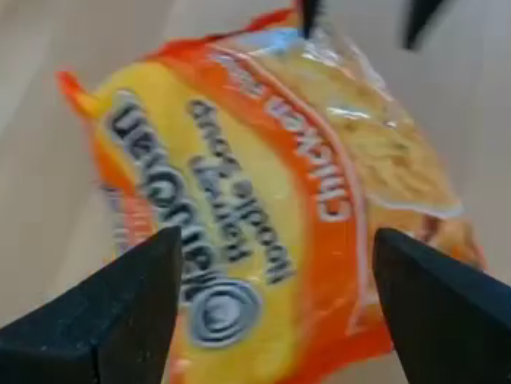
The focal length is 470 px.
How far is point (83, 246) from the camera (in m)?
0.183
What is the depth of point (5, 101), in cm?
21.1
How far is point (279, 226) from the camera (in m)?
0.149
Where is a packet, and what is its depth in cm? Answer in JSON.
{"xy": [262, 150], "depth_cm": 15.6}
